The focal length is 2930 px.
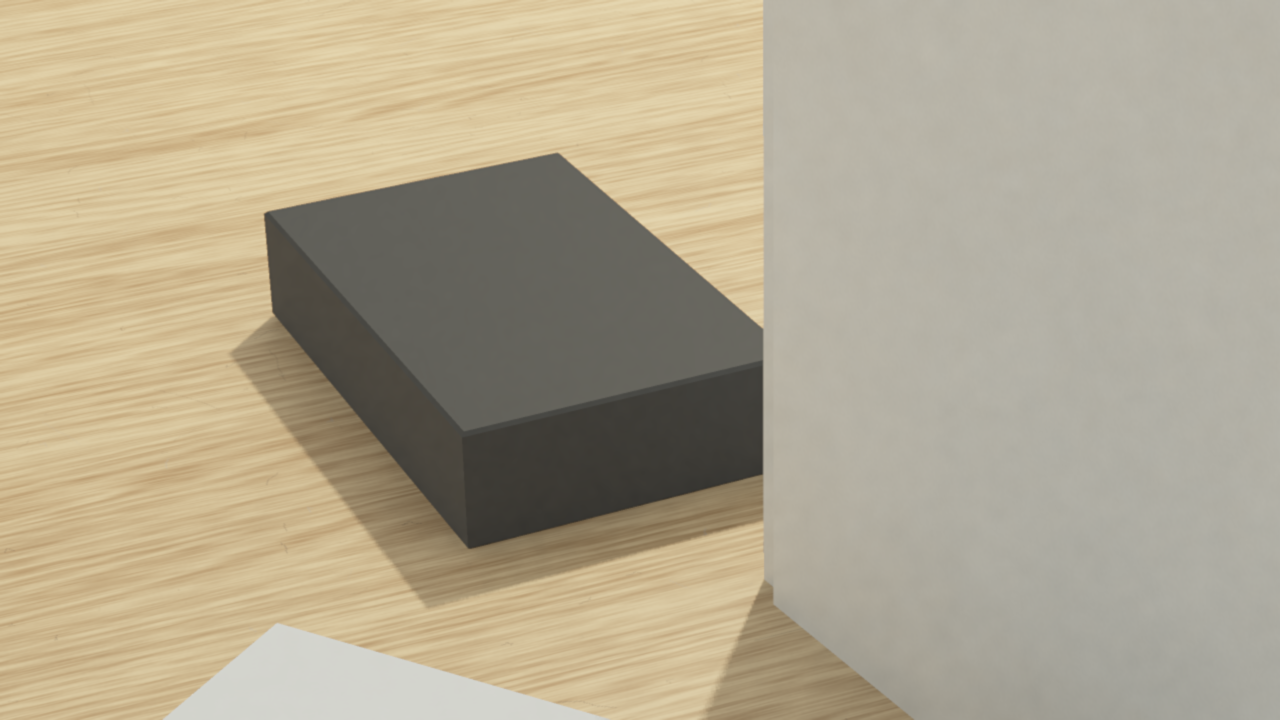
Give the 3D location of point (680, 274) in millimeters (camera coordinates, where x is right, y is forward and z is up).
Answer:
(9, 641, 19)

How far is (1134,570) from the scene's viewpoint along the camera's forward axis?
46.3 cm

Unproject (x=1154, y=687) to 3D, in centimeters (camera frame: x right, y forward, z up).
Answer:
(8.2, 46.6, -5.2)

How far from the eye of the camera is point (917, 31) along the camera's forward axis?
1.566 ft

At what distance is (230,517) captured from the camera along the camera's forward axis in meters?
0.605

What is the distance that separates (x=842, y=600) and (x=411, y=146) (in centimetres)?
27.1

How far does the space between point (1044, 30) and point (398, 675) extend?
14.8 cm

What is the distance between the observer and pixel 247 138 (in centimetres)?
78.4

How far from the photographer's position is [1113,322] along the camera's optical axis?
451 mm

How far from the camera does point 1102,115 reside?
440 millimetres

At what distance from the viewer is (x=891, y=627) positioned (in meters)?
0.533

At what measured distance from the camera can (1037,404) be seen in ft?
1.556

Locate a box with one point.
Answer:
(521,345)

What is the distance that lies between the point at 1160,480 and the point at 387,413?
0.217m

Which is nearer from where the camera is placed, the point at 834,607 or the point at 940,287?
the point at 940,287

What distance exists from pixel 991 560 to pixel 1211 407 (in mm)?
73

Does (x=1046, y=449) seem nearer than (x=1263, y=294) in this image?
No

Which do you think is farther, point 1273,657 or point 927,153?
point 927,153
